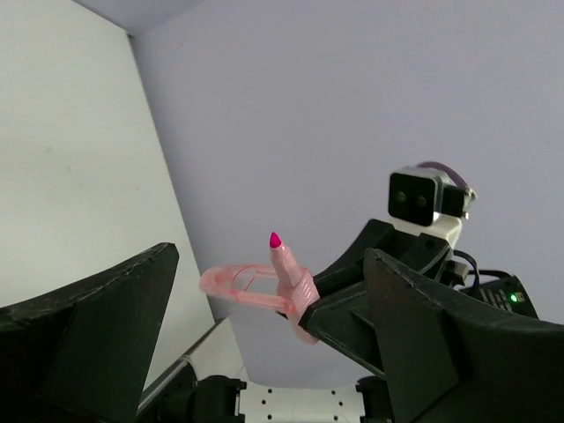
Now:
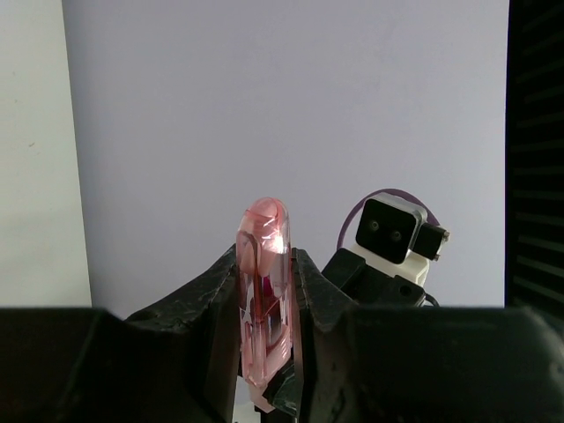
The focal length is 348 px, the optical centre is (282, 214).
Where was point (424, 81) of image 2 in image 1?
[481, 18]
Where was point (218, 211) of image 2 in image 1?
[298, 209]
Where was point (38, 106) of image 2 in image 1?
[135, 157]
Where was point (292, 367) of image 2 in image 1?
moved
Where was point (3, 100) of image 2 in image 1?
[110, 160]
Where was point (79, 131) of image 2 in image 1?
[172, 169]
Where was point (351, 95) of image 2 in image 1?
[400, 62]
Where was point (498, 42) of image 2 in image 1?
out of view
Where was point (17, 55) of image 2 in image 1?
[113, 123]
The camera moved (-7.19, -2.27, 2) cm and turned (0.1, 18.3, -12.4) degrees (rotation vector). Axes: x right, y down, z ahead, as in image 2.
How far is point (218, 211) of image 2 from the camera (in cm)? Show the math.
Match in image 1: (298, 209)
Lens distortion: small
Corrected for the turn = (298, 209) rotated by (-0.1, -18.3, 12.4) degrees = (186, 201)
Parallax in x = 186 - 218 = -32 px
Pixels from centre = 186 - 282 = -96 px
Depth = (focal length * move right - pixels from centre * move ahead) / parallax = (348 * (-7.19) - (-96) * 2) / (-32) = (-2502.12 - (-192)) / (-32) = -2310.12 / (-32) = 72.2 cm
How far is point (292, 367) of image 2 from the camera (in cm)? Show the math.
Match in image 1: it moved, so can't triangulate
Depth by eye ≈ 14.7 cm
